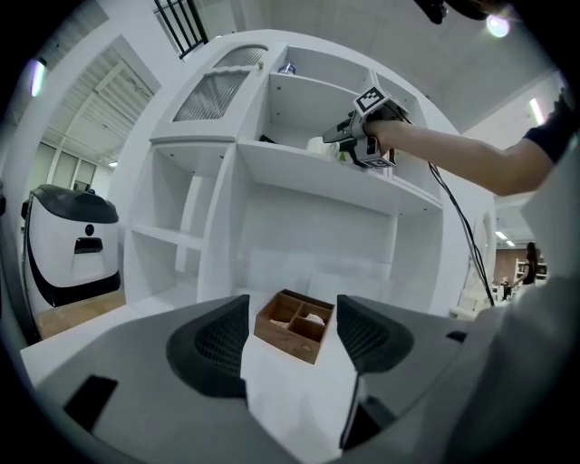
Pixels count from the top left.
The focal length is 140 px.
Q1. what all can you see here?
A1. a white shelf unit, a small divided box, a black and white machine on the left, a person's arm with a handheld device, some cables and ceiling lights.

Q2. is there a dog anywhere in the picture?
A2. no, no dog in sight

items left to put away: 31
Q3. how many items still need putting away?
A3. 31 items

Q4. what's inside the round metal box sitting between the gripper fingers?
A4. the box is actually wooden and rectangular, and there's something white in one of its compartments.

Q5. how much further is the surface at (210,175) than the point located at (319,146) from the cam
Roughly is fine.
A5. The surface at (210,175) is farther by 12 cm.

